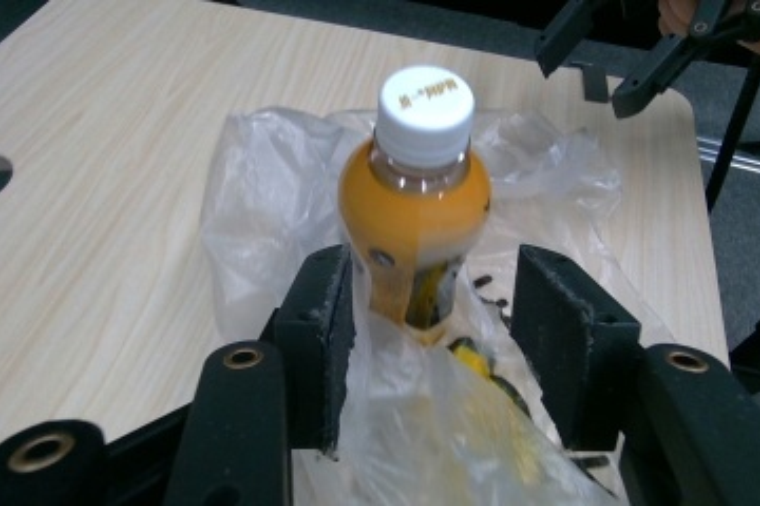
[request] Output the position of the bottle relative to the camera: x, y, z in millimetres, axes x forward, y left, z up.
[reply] (153, -7, 23)
